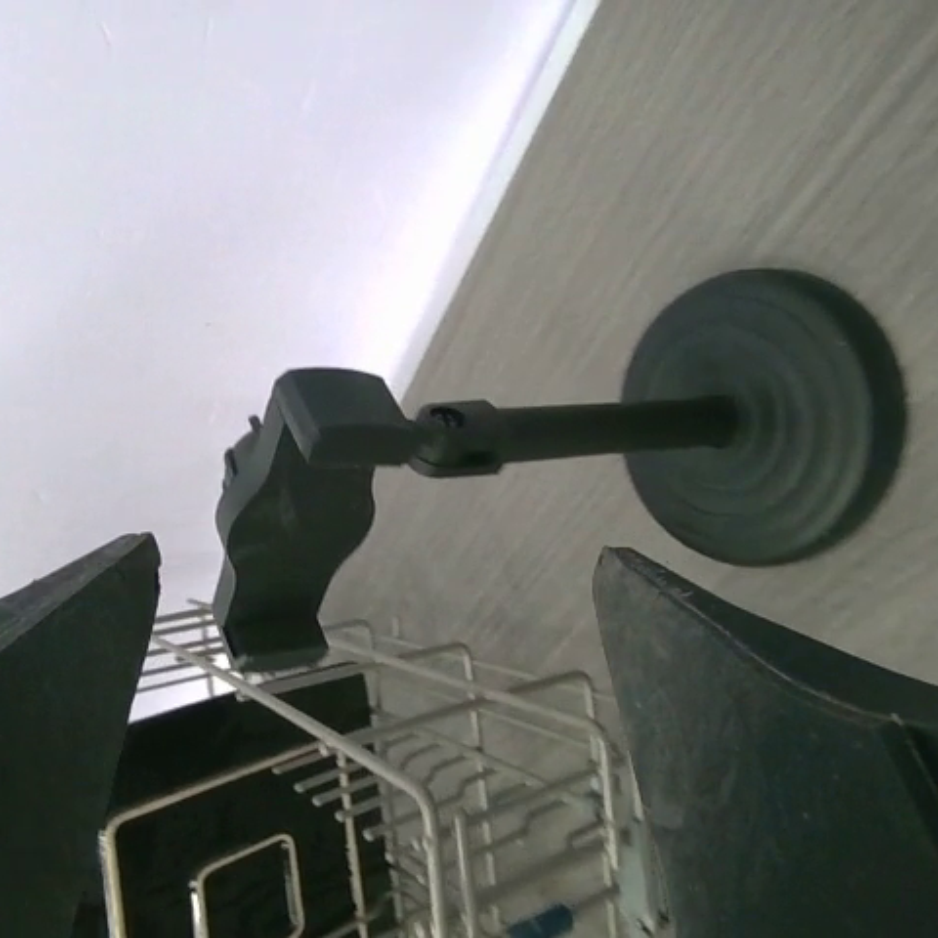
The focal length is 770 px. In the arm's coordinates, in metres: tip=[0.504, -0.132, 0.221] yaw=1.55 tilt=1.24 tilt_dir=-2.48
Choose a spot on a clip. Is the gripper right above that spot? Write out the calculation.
Clip: at (292, 520)
Going straight down, the gripper lands at: (927, 511)
Gap right in the image ≈ -0.031 m
Gap up in the image ≈ 0.005 m
Image right, in the arm's axes = (cos(yaw), sin(yaw)) = (cos(1.55), sin(1.55)) = (0.021, 1.000)
Image up, in the arm's axes = (-sin(yaw), cos(yaw)) = (-1.000, 0.021)
Move = gap right * image right + gap up * image up = -0.031 * (0.021, 1.000) + 0.005 * (-1.000, 0.021) = (-0.006, -0.031) m
Target = tip + move = (0.504, -0.132) + (-0.006, -0.031) = (0.498, -0.163) m
Distance to move = sqrt((-0.006)^2 + (-0.031)^2) = 0.032 m
Lined up (within 0.02 m)? 0.032 >= 0.02, so no
